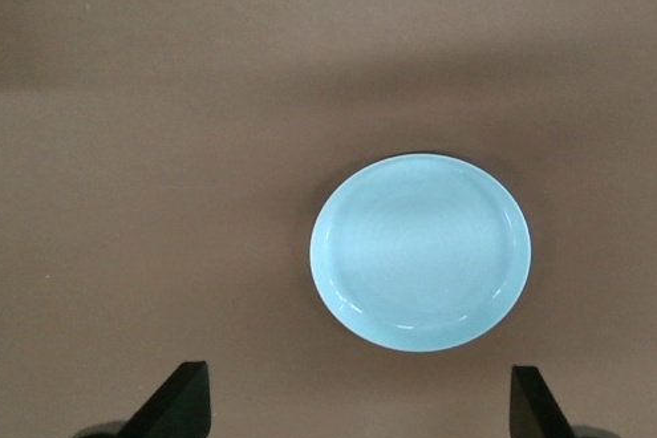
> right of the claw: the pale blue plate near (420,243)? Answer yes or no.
Yes
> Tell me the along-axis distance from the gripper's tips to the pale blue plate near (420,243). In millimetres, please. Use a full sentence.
In the pointing direction, the distance still to close between the jaws and the pale blue plate near (420,243) is 275 mm.
